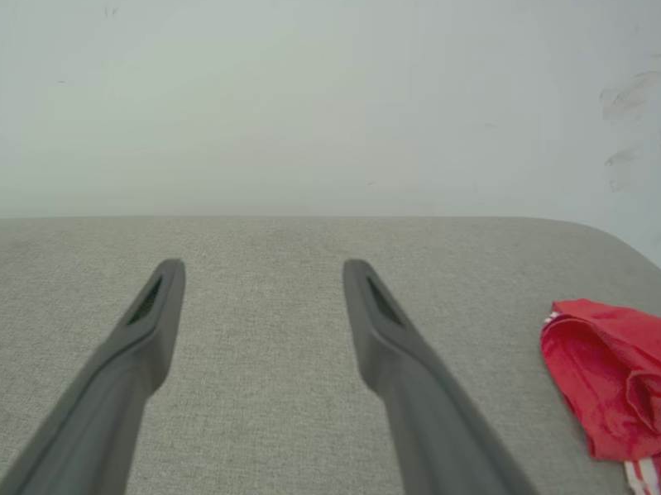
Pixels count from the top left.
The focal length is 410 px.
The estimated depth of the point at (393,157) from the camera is 0.656 m.
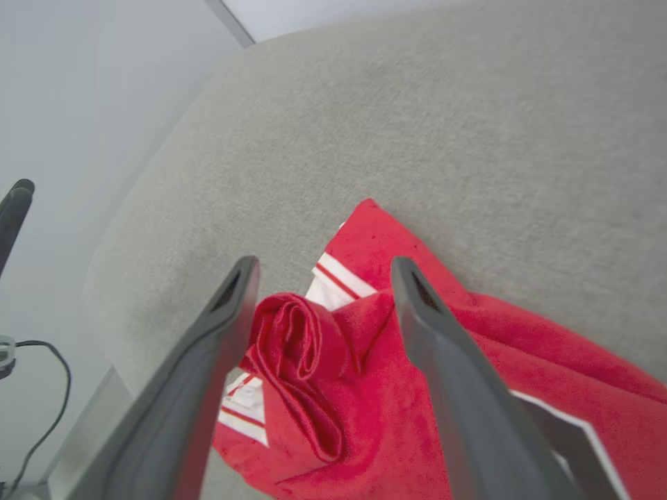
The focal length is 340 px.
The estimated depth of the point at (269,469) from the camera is 0.188 m.
